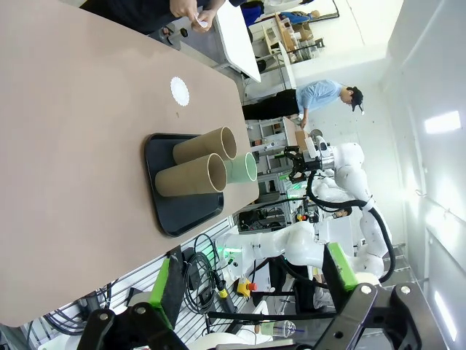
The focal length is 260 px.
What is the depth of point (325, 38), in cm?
439.6
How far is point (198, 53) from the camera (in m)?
2.744
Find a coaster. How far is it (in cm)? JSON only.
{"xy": [180, 90], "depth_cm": 78.3}
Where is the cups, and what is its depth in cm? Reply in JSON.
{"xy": [193, 176], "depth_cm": 55.9}
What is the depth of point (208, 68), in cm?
99.3
